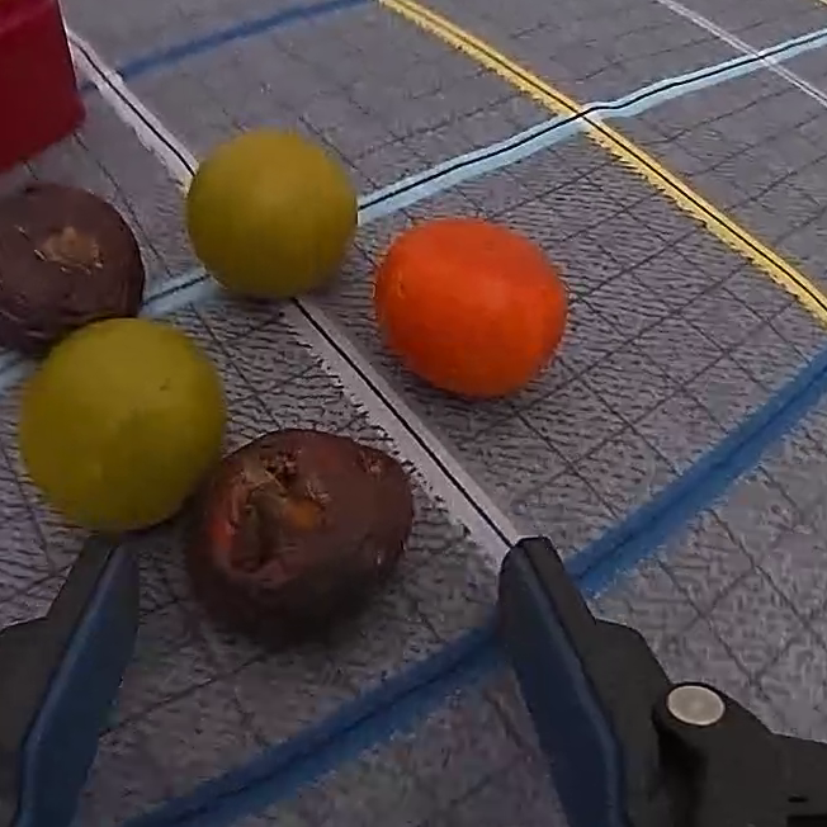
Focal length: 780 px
Taking the orange fruit near <466, 299> as reference, the brown fruit near <305, 518> appears on the left side in the photo.
Sliding the orange fruit near <466, 299> over to the brown fruit near <305, 518> would move it in the image in this vertical direction: down.
